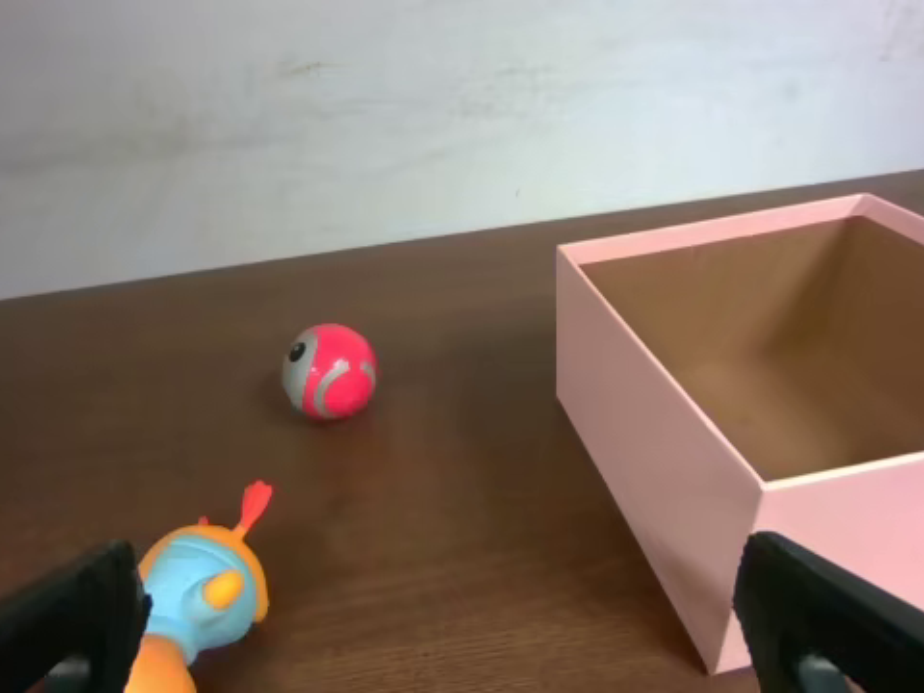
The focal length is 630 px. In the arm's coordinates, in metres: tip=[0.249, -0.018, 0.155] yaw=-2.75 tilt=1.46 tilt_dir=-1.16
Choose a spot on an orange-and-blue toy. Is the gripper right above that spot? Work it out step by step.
Orange-and-blue toy: at (197, 601)
Spot straight below the gripper: below the image
Offset right in the image ≈ -0.111 m
Offset up in the image ≈ 0.090 m
Image right, in the arm's axes = (cos(yaw), sin(yaw)) = (cos(-2.75), sin(-2.75)) = (-0.924, -0.382)
Image up, in the arm's axes = (-sin(yaw), cos(yaw)) = (0.382, -0.924)
Move = offset right × image right + offset up × image up = -0.111 × (-0.924, -0.382) + 0.090 × (0.382, -0.924) = (0.137, -0.041) m
Target = tip + move = (0.249, -0.018) + (0.137, -0.041) = (0.386, -0.059) m
Length of the move = √(0.137² + (-0.041)²) = 0.143 m
Lined up (within 0.02 m)? 0.143 ≥ 0.02, so no
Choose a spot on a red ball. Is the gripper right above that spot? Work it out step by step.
Red ball: at (326, 372)
Spot straight below the gripper: below the image
Offset right in the image ≈ -0.086 m
Offset up in the image ≈ 0.247 m
Image right, in the arm's axes = (cos(yaw), sin(yaw)) = (cos(-2.75), sin(-2.75)) = (-0.924, -0.382)
Image up, in the arm's axes = (-sin(yaw), cos(yaw)) = (0.382, -0.924)
Move = offset right × image right + offset up × image up = -0.086 × (-0.924, -0.382) + 0.247 × (0.382, -0.924) = (0.174, -0.195) m
Target = tip + move = (0.249, -0.018) + (0.174, -0.195) = (0.423, -0.213) m
Length of the move = √(0.174² + (-0.195)²) = 0.261 m
Lined up (within 0.02 m)? 0.261 ≥ 0.02, so no
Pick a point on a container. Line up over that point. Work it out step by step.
Container: at (657, 484)
Spot straight below the gripper: below the image
Offset right in the image ≈ 0.078 m
Offset up in the image ≈ 0.131 m
Image right, in the arm's axes = (cos(yaw), sin(yaw)) = (cos(-2.75), sin(-2.75)) = (-0.924, -0.382)
Image up, in the arm's axes = (-sin(yaw), cos(yaw)) = (0.382, -0.924)
Move = offset right × image right + offset up × image up = 0.078 × (-0.924, -0.382) + 0.131 × (0.382, -0.924) = (-0.022, -0.151) m
Target = tip + move = (0.249, -0.018) + (-0.022, -0.151) = (0.227, -0.169) m
Length of the move = √((-0.022)² + (-0.151)²) = 0.153 m
Lined up to begin with (within 0.02 m)? 0.153 ≥ 0.02, so no
